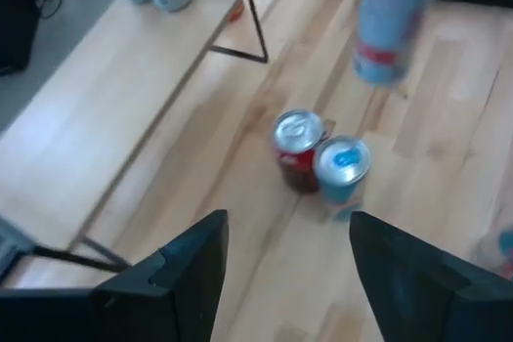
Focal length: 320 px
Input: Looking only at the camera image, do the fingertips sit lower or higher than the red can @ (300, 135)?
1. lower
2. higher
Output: 1. lower
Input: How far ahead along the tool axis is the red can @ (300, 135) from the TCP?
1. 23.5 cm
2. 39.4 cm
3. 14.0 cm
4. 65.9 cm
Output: 1. 23.5 cm
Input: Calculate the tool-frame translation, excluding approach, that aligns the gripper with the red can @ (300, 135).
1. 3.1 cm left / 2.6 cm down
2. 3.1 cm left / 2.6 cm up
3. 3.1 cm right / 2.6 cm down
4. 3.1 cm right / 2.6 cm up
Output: 3. 3.1 cm right / 2.6 cm down
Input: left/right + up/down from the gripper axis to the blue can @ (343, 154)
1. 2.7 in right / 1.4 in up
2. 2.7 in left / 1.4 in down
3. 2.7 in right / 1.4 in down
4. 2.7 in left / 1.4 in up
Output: 3. 2.7 in right / 1.4 in down
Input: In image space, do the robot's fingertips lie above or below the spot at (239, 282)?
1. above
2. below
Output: 1. above
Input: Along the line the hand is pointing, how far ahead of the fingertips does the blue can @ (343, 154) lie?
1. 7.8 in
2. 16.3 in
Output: 1. 7.8 in
